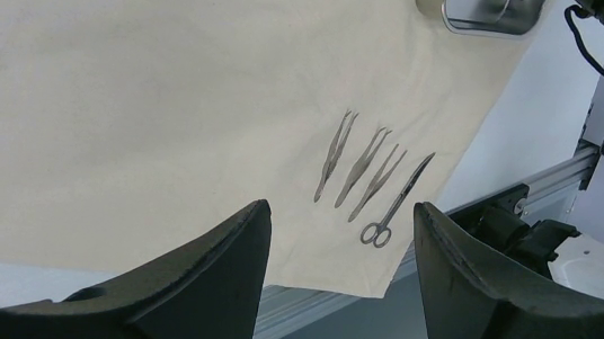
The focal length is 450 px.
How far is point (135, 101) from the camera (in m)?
0.31
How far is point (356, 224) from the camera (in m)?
0.51
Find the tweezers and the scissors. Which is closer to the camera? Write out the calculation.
Tweezers: at (362, 164), depth ≈ 46.9 cm
Scissors: at (376, 234), depth ≈ 53.8 cm
Compare the depths: 46.9 < 53.8
Closer: tweezers
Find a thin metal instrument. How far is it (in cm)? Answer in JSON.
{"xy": [342, 135], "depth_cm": 43.3}
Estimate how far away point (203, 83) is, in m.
0.33
